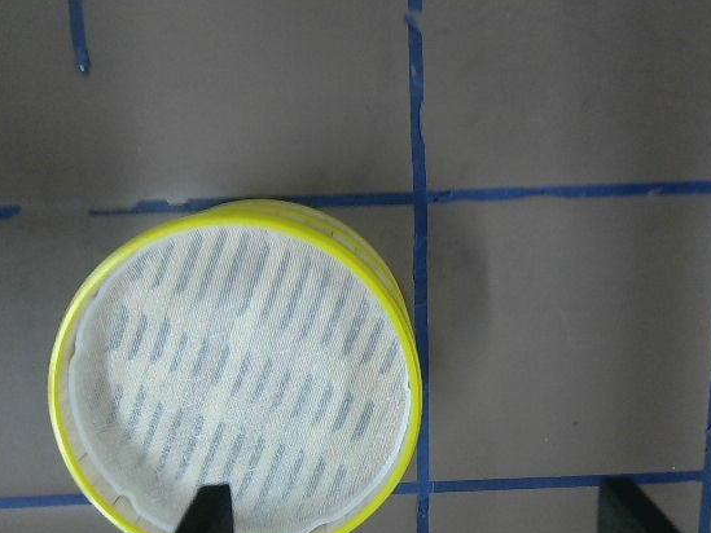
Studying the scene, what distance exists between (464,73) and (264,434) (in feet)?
0.94

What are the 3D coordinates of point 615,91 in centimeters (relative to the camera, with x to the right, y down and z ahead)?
(18.8, -12.7, 43.4)

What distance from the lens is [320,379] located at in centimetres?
38.3

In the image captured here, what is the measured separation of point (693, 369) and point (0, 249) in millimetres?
544

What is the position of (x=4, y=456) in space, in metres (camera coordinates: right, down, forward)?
(-0.284, 0.153, 0.485)

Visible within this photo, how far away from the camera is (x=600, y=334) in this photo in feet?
1.52

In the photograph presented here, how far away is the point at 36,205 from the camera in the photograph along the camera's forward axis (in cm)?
45.3

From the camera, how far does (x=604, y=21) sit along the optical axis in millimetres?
426

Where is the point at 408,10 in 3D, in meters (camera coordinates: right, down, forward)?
(0.037, -0.180, 0.426)

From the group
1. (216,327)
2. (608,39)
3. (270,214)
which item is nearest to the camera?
(270,214)

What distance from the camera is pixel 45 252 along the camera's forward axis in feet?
1.50

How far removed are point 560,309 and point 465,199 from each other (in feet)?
0.37

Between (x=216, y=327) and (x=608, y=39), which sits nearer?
(x=216, y=327)

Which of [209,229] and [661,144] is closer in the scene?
[209,229]

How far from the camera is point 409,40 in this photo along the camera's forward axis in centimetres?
43.0

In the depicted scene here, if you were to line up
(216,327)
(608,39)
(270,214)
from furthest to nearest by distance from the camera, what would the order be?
(608,39) → (216,327) → (270,214)

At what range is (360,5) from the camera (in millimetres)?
426

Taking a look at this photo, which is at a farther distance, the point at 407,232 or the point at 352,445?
the point at 407,232

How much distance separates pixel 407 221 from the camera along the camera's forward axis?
17.78 inches

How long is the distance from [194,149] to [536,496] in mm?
386

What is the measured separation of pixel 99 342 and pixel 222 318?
76 mm

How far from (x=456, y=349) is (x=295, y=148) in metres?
0.20

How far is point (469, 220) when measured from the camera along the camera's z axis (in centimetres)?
45.1
